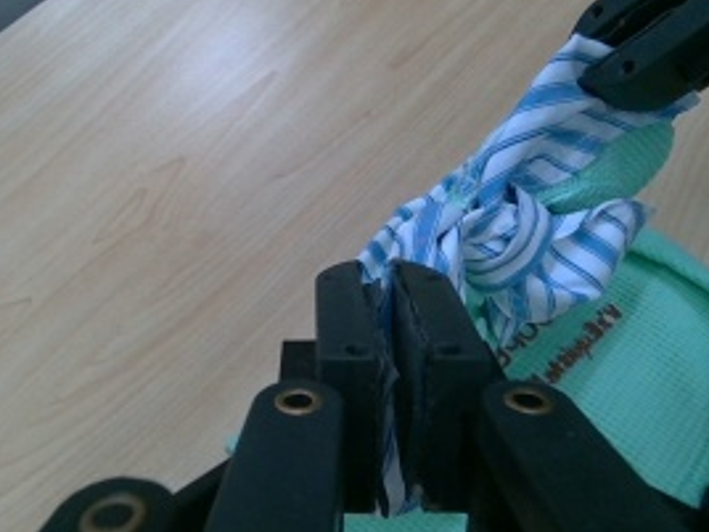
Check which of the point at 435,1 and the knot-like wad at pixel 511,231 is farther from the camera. the point at 435,1
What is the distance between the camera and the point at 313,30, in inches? around 12.9 inches
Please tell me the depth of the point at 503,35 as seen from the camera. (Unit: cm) around 31.2 centimeters
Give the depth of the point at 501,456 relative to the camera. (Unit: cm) around 6.4 centimeters
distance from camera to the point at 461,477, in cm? around 7.9 centimeters
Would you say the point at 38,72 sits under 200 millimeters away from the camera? no
